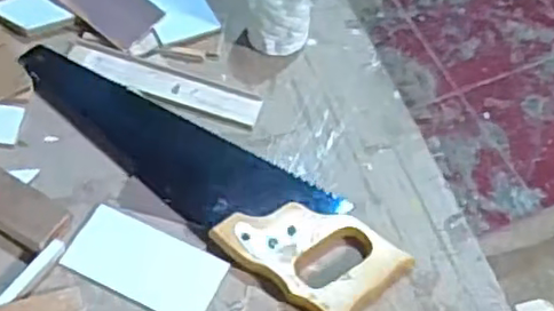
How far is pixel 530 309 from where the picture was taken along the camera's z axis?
130.2cm

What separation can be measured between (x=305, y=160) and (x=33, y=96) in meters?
0.27

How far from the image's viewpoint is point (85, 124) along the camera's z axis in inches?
26.42

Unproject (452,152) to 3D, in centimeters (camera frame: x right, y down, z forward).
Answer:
(33.3, -0.5, 134.6)

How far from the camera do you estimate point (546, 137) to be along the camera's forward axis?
1.35 meters

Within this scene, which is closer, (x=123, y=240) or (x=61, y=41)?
(x=123, y=240)

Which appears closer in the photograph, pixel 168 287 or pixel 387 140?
pixel 168 287

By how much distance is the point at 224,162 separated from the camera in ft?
2.08

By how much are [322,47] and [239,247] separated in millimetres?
249

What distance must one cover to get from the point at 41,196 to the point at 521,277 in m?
1.00

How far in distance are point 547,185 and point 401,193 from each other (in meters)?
0.76

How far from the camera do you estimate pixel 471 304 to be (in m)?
0.59

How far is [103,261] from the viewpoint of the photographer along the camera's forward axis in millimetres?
606

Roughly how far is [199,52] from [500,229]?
2.493 ft

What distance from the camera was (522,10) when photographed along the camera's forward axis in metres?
1.51

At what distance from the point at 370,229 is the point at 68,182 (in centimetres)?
27.7

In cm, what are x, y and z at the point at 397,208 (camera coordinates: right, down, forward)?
(10.9, 4.8, 63.9)

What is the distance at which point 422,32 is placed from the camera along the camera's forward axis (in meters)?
1.49

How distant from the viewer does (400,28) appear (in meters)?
1.51

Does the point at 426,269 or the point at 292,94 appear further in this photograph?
the point at 292,94

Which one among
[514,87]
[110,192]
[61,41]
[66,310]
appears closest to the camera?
[66,310]

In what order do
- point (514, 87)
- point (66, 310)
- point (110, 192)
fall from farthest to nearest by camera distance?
point (514, 87) > point (110, 192) > point (66, 310)

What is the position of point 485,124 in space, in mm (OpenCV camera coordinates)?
(401, -60, 1364)
